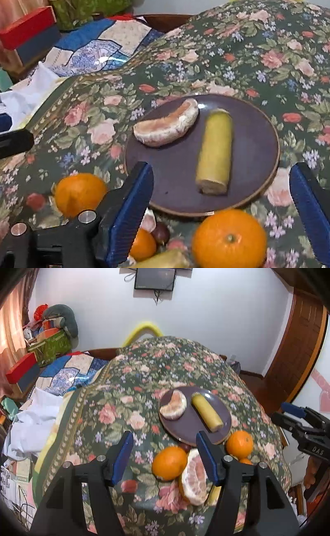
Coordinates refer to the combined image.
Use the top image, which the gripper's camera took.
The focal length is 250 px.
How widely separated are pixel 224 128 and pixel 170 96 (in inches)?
5.92

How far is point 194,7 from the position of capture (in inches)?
59.61

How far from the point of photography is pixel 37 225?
0.27 metres

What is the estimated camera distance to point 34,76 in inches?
33.05

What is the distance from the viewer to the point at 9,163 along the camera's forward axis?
0.38m

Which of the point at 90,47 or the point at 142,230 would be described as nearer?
the point at 142,230

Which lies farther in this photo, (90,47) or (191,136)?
(90,47)

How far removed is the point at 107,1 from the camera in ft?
4.87

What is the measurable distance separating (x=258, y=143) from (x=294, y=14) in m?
0.42

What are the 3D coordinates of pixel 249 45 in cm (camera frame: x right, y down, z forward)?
(17.5, -18.5, 48.6)

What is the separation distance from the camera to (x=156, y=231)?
0.812 feet

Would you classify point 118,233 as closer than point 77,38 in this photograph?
Yes

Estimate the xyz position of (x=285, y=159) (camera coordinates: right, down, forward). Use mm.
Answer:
(143, 33, 277)

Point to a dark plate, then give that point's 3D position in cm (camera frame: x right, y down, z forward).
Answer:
[260, 133], at (11.9, 0.0, 30.2)

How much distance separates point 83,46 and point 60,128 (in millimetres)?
713

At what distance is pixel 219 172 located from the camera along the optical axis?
10.27 inches

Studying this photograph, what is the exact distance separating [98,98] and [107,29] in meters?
0.75

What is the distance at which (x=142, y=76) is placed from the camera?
0.47 meters
